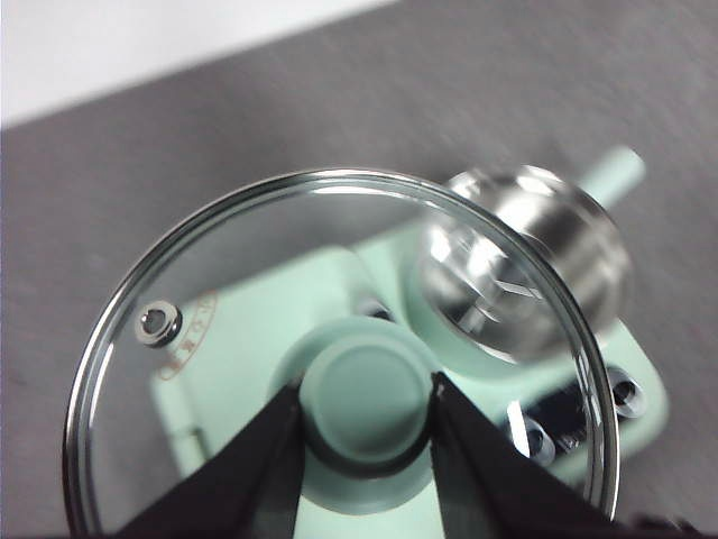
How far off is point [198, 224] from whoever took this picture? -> 15.8 cm
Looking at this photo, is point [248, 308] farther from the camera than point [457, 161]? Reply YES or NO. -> NO
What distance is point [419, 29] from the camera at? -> 63.9 cm
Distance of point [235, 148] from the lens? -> 55.5 cm
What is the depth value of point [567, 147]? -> 58.3 cm
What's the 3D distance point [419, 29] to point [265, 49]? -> 19.2 cm
